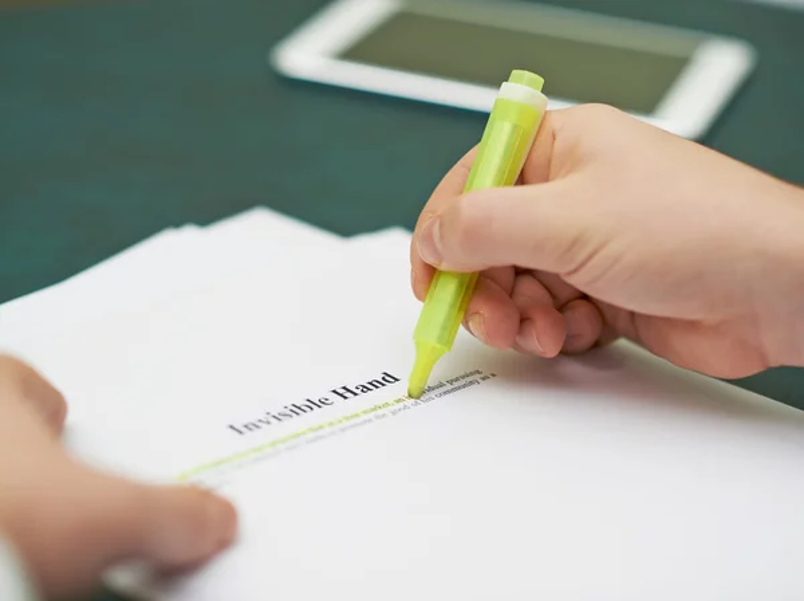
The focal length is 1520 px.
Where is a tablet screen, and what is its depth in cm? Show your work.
Pixel: (543, 54)
Edges: (342, 51), (682, 70)
Size in the image = sqrt((682 - 342)**2 + (70 - 51)**2) = 341 px
Real size ~ 16.8 cm
Distance = focal length * real size / size in the image = 1520 * 16.8 / 341 = 74.9 cm
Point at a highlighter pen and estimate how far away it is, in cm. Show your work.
Pixel: (483, 173)
Edges: (410, 396), (531, 74)
Size in the image = sqrt((531 - 410)**2 + (396 - 74)**2) = 344 px
Real size ~ 11.1 cm
Distance = focal length * real size / size in the image = 1520 * 11.1 / 344 = 49.0 cm
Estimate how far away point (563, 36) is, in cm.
77.7
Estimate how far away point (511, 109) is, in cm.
49.1
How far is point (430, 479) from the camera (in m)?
0.45
